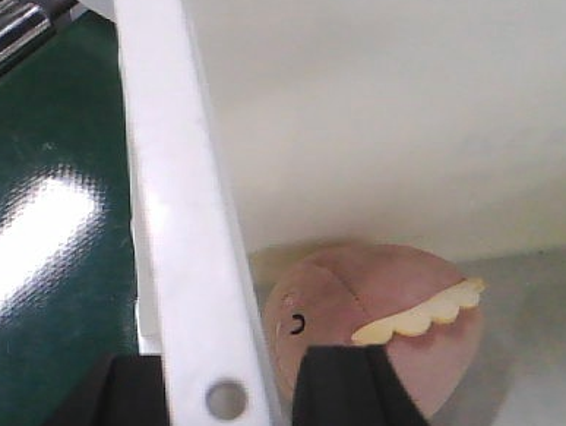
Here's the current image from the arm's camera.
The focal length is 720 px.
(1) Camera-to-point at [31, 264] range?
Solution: 405 mm.
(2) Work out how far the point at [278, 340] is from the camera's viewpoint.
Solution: 290 mm.
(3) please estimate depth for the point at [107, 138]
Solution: 454 mm.
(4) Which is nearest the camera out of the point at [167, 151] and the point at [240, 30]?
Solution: The point at [167, 151].
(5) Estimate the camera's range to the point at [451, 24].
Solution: 231 mm.
